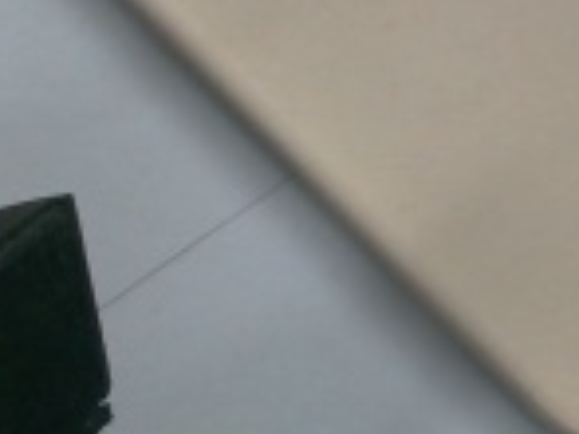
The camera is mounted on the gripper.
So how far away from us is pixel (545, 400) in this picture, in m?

0.172 m

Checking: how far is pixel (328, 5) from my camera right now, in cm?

22.6 cm

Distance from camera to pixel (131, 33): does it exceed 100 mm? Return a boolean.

true

